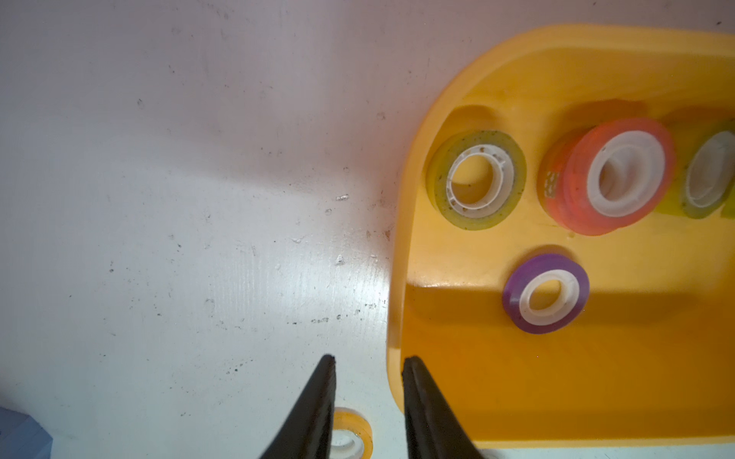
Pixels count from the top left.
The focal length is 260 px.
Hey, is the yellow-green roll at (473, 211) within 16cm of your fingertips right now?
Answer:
yep
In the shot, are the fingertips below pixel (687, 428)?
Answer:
nope
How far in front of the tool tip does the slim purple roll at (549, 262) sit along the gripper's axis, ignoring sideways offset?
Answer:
7.3cm
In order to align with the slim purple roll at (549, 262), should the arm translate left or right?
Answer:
right
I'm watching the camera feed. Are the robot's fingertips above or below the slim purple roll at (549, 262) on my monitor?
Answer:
below
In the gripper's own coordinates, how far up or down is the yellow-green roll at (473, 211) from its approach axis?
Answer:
up 3.0cm
